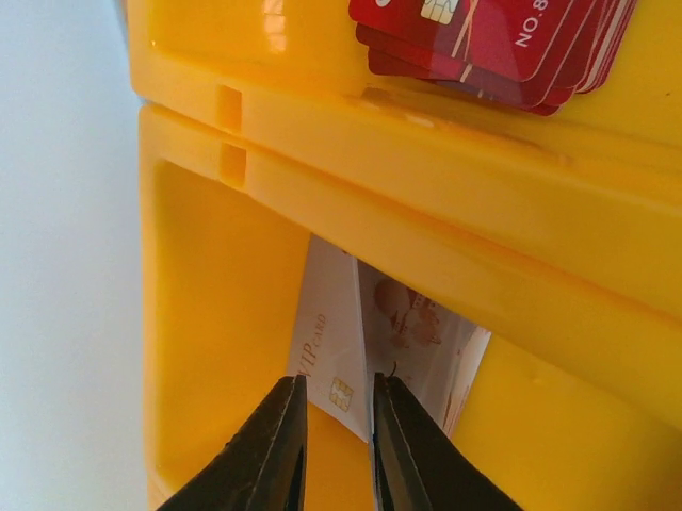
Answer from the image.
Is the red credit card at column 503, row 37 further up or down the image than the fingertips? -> up
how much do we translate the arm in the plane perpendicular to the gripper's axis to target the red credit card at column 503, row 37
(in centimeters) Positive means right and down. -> (3.5, -7.5)
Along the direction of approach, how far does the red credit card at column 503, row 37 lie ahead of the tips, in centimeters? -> 3.1
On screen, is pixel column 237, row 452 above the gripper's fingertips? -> no
